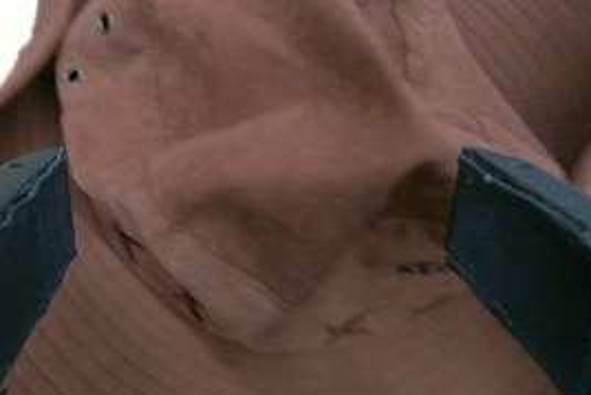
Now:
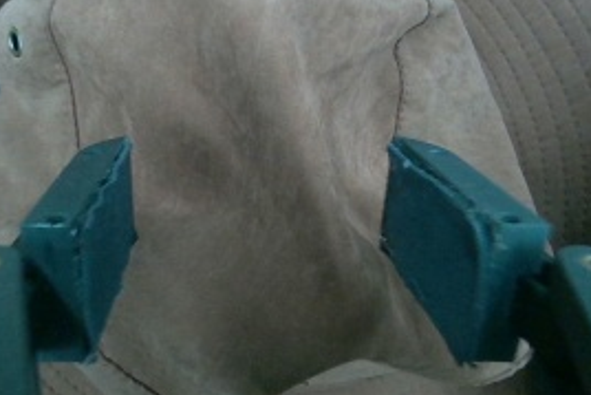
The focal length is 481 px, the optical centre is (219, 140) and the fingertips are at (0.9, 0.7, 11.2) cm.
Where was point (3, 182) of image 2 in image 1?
[92, 144]
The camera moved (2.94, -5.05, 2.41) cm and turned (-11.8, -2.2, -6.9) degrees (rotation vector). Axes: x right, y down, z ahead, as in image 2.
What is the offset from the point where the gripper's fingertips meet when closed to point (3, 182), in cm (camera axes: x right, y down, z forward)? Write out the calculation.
Match in image 1: (92, 144)
Lens distortion: small
With the camera's turn undone = (92, 144) rotated by (11.8, 2.2, 6.9) degrees = (115, 30)
Shift in y = 30 - 182 = -152 px
Pixels from centre = 30 - 140 = -110 px
Depth = (focal length * move down - pixels from centre * move ahead) / shift = (481 * (-5.05) - (-110) * 2.41) / (-152) = (-2429.05 - (-265.1)) / (-152) = -2163.95 / (-152) = 14.2 cm
Right of the camera = (x - centre x) * depth / focal length = (3 - 219) * 14.2 / 481 = -6.4 cm
Down from the camera = (y - centre y) * depth / focal length = (182 - 140) * 14.2 / 481 = 1.2 cm
Offset = (right, down, depth) - fingertips = (-6.4, 1.2, 14.2) - (0.9, 0.7, 11.2) = (-7.3, 0.5, 3.0) cm
Would the fingertips close on that exact spot? no
